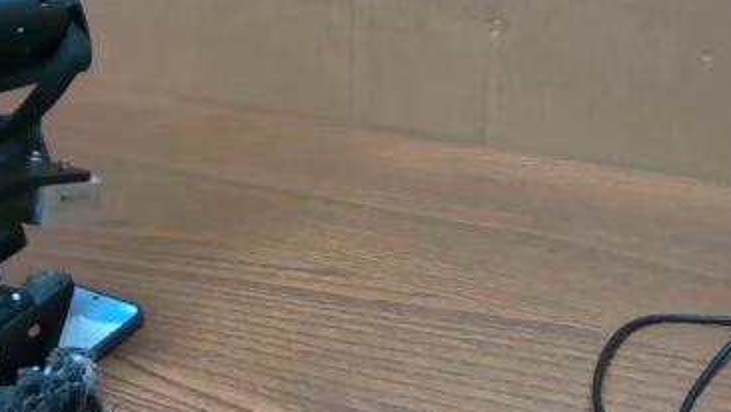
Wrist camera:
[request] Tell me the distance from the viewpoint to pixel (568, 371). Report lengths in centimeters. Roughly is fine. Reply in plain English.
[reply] Around 37 centimeters.
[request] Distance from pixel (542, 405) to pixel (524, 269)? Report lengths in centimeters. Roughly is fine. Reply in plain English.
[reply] I get 13 centimeters.
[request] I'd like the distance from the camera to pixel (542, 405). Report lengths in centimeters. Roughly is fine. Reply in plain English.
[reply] About 35 centimeters.
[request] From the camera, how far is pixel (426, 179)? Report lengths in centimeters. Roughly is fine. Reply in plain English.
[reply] About 59 centimeters.
